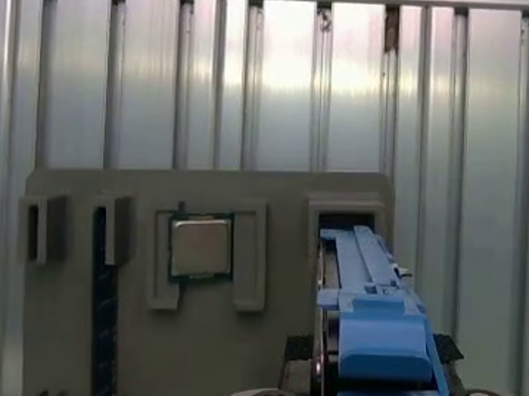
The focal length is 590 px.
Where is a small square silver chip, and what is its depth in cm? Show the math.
Pixel: (202, 246)
Endpoints: (170, 247), (232, 247)
Size in pixels = 232 - 170 = 62 px
Actual size ≈ 3.3 cm
Distance from the camera = focal length · actual size / size in pixels = 590 · 3.3 / 62 = 31.4 cm
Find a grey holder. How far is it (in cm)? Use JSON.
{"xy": [67, 367], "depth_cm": 32.4}
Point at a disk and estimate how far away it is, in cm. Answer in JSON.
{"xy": [369, 345], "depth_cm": 12.1}
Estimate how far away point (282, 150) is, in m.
0.340
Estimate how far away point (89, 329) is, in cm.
30.3
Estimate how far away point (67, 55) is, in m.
0.339
